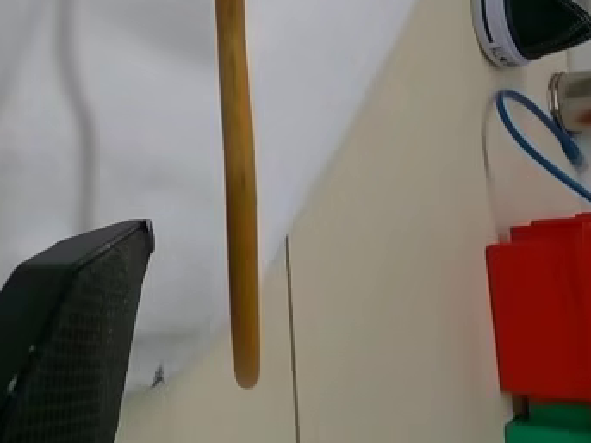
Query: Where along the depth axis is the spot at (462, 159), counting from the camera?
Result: 43.9 centimeters
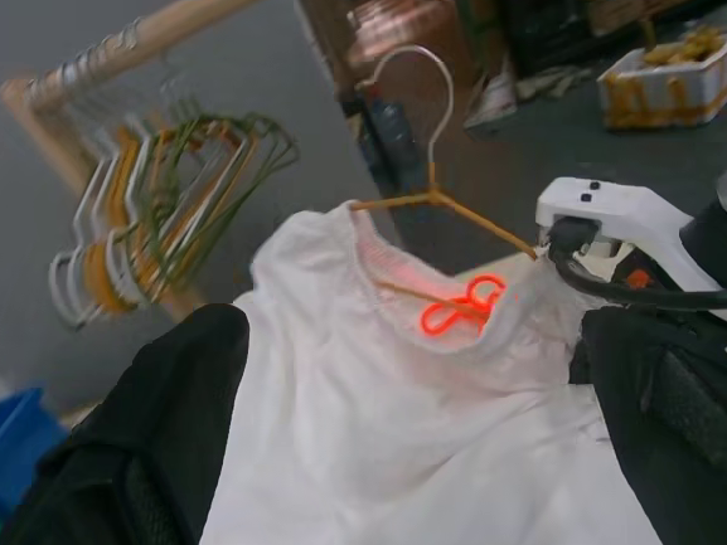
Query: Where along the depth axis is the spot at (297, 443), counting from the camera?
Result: 36.6 centimeters
